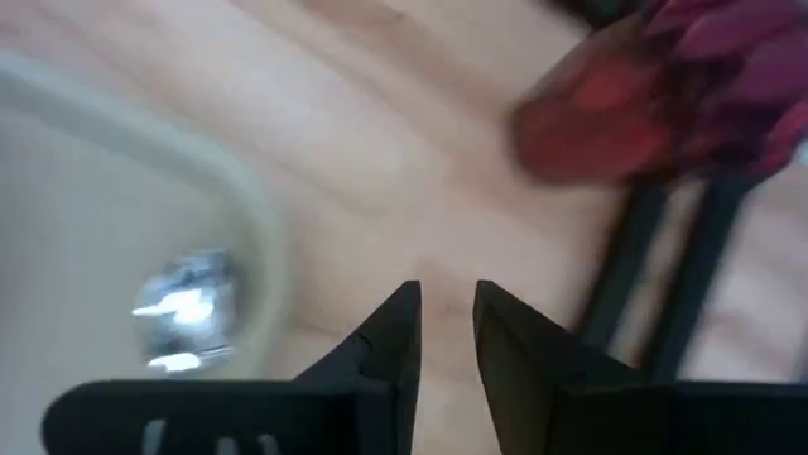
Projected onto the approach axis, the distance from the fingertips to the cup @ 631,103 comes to 7.8 centimeters.
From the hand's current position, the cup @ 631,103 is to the right.
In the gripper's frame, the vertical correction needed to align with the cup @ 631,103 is 4.7 centimeters up.
